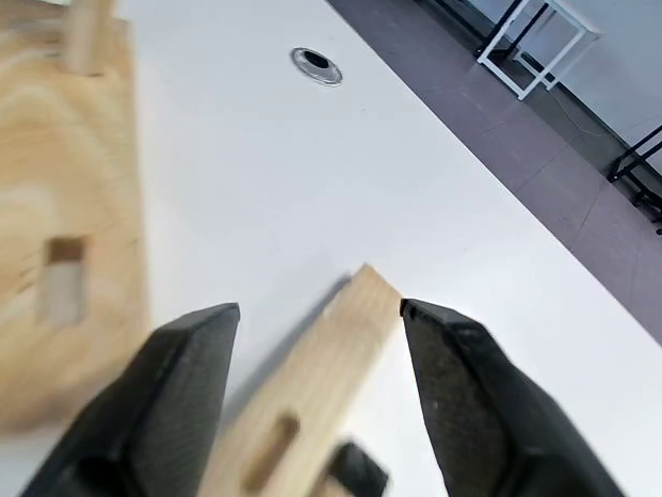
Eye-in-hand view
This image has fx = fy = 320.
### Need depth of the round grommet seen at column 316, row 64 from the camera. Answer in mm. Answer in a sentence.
From the lens, the round grommet seen at column 316, row 64 is about 349 millimetres away.

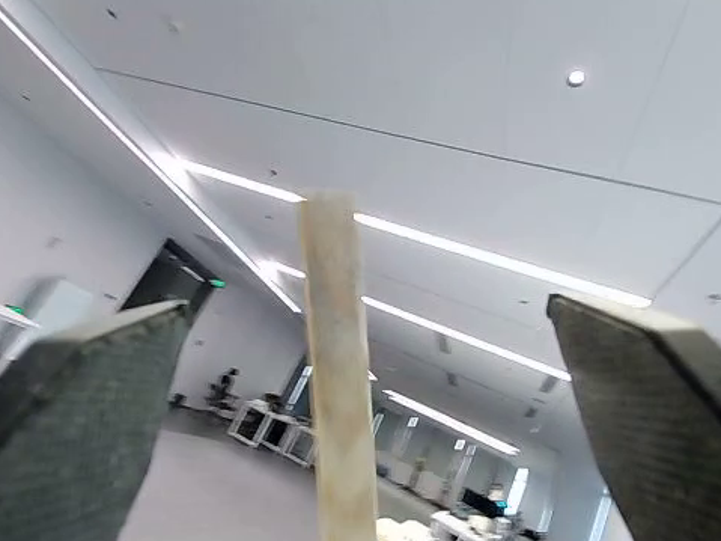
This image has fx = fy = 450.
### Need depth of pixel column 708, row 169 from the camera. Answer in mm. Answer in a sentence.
From the lens, pixel column 708, row 169 is about 2117 millimetres away.

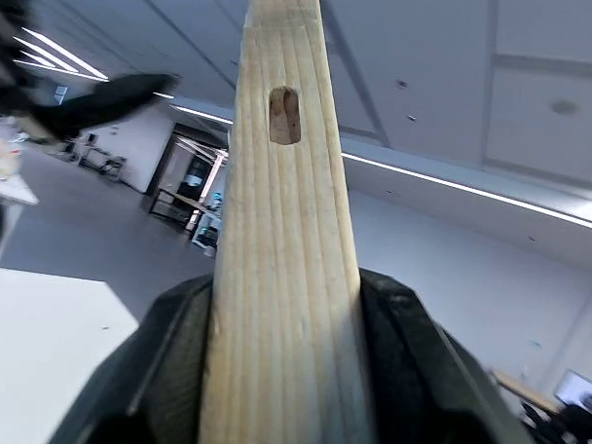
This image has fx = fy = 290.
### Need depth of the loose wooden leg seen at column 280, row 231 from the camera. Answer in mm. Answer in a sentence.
From the lens, the loose wooden leg seen at column 280, row 231 is about 87 millimetres away.

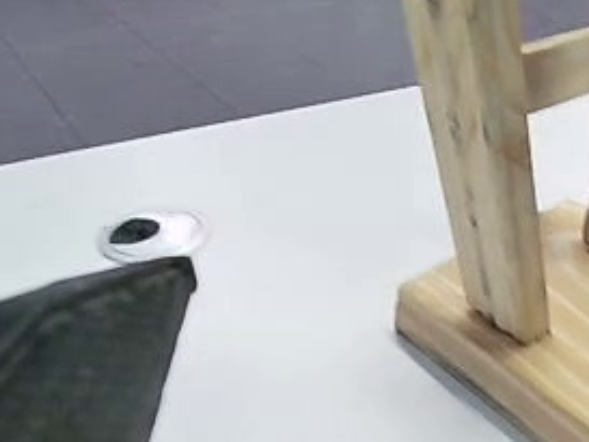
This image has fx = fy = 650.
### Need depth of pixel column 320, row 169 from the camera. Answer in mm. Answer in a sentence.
From the lens, pixel column 320, row 169 is about 401 millimetres away.

